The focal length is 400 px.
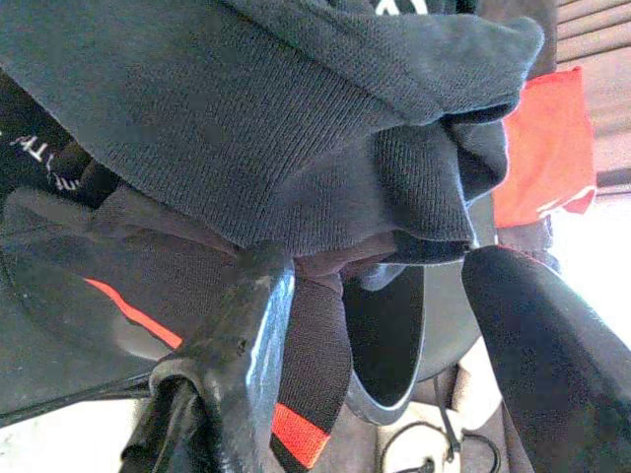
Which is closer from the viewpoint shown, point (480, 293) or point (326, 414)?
point (480, 293)

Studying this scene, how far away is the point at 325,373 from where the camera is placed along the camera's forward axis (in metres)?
0.137

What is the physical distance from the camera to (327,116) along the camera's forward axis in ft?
0.326

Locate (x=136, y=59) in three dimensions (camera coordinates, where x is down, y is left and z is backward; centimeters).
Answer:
(-4.7, 4.9, -10.7)

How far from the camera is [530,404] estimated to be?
0.247 ft

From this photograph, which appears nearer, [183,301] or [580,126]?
[183,301]

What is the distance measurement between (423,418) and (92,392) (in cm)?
73.2

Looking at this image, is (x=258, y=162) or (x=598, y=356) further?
(x=258, y=162)

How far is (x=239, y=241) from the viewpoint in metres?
0.116

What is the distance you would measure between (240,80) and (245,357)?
7.3 centimetres

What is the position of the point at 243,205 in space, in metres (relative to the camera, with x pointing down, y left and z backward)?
(-0.008, 0.021, -0.114)

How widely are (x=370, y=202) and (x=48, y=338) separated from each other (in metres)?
0.304

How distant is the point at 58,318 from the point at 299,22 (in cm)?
30.6

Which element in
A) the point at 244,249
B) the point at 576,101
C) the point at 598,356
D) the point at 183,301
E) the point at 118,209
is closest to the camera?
the point at 598,356

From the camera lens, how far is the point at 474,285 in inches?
4.06

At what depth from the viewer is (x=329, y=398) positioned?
135 millimetres

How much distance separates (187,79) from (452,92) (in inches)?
2.81

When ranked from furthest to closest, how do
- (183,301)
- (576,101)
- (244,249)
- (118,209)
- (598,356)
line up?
(576,101) → (183,301) → (118,209) → (244,249) → (598,356)

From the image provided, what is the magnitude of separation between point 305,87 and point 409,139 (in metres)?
0.044

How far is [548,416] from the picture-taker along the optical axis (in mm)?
70

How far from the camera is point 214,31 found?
10.3 centimetres

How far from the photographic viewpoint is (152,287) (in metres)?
0.174

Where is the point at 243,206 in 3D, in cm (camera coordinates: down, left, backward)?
(-0.8, 2.1, -11.4)
